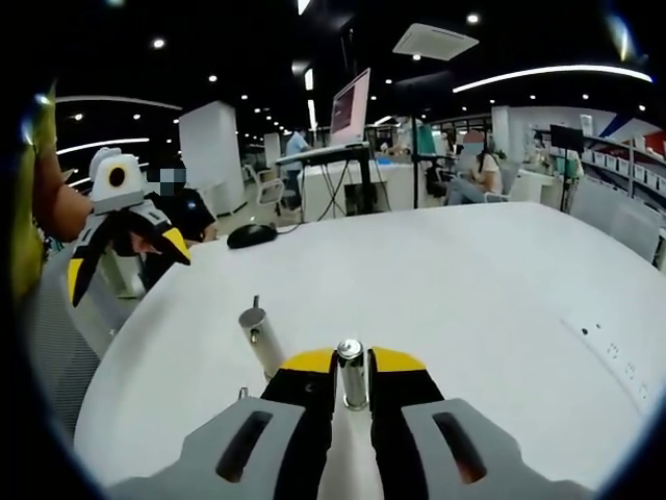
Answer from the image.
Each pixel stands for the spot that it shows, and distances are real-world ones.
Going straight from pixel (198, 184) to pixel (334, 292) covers 471.7 centimetres.
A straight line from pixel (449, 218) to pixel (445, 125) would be 589.0 centimetres long.
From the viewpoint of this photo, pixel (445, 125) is 472.6 centimetres away.
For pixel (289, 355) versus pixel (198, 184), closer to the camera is pixel (289, 355).
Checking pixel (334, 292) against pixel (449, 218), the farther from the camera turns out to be pixel (449, 218).
